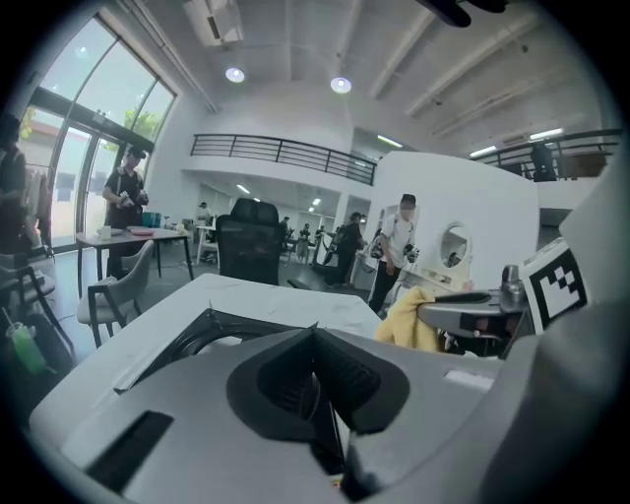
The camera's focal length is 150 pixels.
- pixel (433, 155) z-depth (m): 1.9
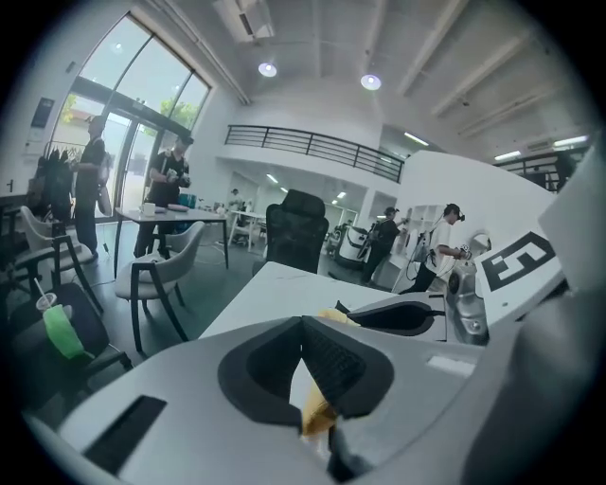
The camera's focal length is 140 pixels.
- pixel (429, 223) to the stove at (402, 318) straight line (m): 2.9
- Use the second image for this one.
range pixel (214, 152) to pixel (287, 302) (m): 5.5
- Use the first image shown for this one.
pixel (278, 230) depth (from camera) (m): 1.1
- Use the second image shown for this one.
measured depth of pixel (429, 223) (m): 2.0
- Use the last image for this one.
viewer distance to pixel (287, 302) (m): 0.4
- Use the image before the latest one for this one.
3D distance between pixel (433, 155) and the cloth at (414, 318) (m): 3.2
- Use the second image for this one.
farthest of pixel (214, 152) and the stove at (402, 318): pixel (214, 152)
